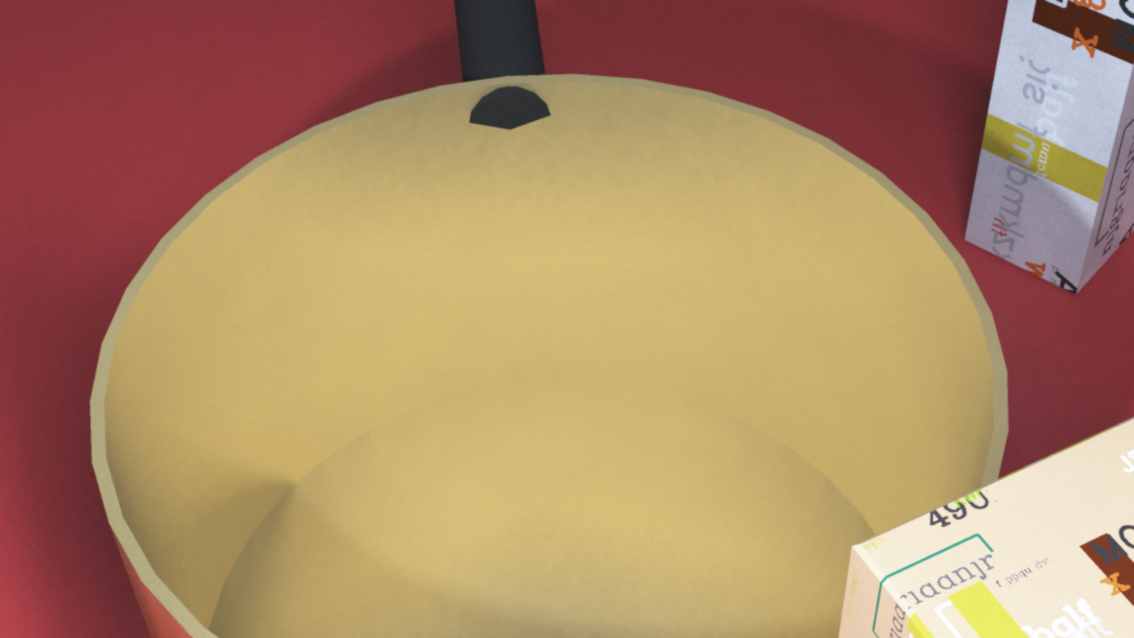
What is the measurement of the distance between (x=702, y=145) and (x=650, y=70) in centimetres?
18.8

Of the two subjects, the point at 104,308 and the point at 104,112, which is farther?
the point at 104,112

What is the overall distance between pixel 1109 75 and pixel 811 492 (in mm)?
144

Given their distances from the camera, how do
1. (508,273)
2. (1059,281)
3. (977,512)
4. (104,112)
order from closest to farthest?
(977,512) → (508,273) → (1059,281) → (104,112)

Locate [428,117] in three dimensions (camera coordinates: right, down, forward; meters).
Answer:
(-0.036, -0.052, 0.476)

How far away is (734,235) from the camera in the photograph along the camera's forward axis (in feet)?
1.622

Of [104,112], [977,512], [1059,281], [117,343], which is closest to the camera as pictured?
[977,512]

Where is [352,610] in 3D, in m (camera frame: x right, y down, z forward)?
(-0.057, 0.078, 0.496)

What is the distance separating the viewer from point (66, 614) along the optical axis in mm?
502

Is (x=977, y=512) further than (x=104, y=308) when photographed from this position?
No

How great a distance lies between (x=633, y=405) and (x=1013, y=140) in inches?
5.53

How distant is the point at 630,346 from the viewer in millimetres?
539

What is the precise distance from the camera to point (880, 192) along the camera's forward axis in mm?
446

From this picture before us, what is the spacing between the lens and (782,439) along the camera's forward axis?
53.3 centimetres

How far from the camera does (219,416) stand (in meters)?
0.479

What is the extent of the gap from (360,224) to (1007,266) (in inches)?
8.61

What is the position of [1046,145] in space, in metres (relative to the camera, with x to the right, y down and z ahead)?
(0.143, -0.052, 0.551)

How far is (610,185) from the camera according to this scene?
1.632 feet

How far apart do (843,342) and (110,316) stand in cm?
23.6

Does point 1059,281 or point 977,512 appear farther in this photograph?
point 1059,281

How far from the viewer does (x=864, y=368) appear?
1.588 ft

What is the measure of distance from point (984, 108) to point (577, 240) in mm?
200

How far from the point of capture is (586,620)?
492 mm
